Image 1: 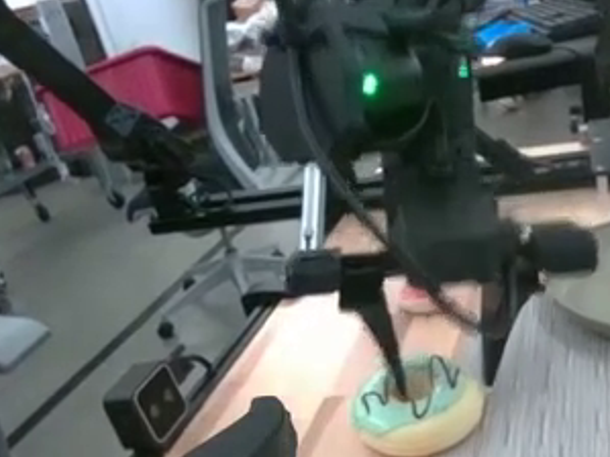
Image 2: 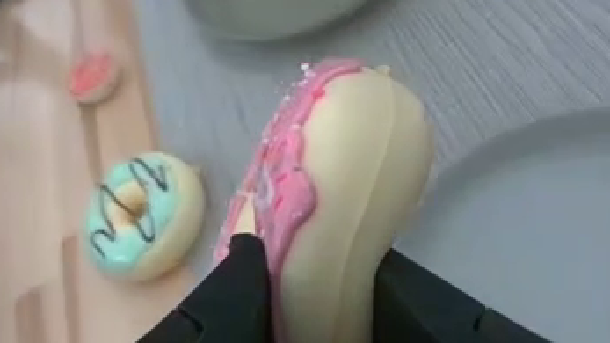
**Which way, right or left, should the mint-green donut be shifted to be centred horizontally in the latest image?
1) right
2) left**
1

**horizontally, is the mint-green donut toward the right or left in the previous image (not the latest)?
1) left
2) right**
2

